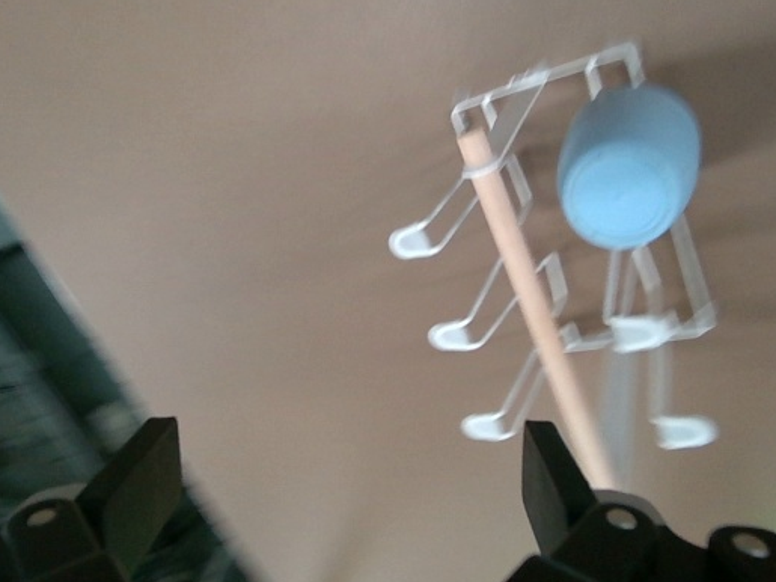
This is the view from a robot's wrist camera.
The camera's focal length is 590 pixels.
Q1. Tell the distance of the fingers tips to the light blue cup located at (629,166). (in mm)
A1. Right now, the light blue cup located at (629,166) is 176 millimetres from the gripper tips.

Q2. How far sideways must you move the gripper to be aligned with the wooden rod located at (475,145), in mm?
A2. The lateral shift required before the jaws line up with the wooden rod located at (475,145) is 51 millimetres to the right.

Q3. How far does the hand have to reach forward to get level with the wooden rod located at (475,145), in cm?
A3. Along the tool axis, the wooden rod located at (475,145) sits beyond the tool tip by 11.6 centimetres.

